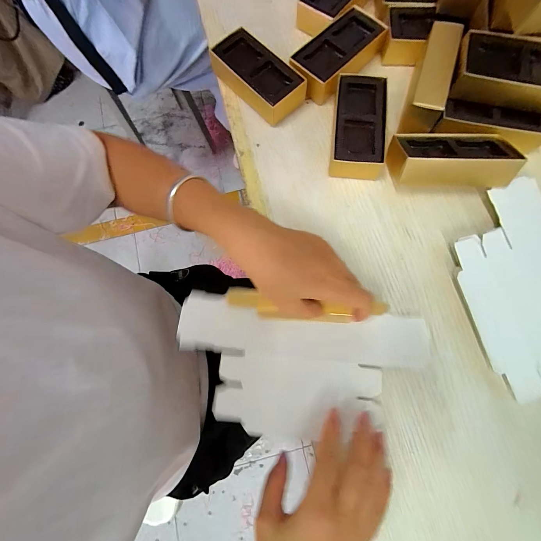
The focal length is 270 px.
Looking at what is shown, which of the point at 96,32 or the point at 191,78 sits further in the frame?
the point at 191,78

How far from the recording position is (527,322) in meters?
0.261

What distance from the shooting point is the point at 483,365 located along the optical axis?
26.5 cm

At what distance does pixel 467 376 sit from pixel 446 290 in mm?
85

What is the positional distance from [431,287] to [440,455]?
0.522 ft

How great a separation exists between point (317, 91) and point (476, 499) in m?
0.451

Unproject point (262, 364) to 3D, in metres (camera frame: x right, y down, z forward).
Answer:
(-0.008, 0.094, 0.269)

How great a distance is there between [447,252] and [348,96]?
0.210 meters

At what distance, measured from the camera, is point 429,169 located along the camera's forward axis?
274mm

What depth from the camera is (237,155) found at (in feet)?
1.075

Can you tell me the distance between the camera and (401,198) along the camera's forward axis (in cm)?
30.8

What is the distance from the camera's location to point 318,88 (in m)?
0.320

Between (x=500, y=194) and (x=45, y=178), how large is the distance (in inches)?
16.76

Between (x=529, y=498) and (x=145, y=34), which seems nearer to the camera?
(x=529, y=498)

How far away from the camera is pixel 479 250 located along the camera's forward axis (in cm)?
27.3

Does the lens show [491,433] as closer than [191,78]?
Yes

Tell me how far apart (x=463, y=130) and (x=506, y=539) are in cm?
39.5

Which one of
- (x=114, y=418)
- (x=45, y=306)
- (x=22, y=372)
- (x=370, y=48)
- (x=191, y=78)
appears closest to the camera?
(x=22, y=372)

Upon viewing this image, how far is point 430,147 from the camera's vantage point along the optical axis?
0.296 m

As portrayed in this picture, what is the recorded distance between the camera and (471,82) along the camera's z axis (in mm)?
273

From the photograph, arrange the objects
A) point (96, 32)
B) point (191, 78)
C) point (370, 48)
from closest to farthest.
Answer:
point (370, 48), point (96, 32), point (191, 78)

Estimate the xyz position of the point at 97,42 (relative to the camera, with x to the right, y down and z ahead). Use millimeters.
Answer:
(-372, -492, 581)

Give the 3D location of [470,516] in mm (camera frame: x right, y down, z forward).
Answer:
(178, 220, 241)
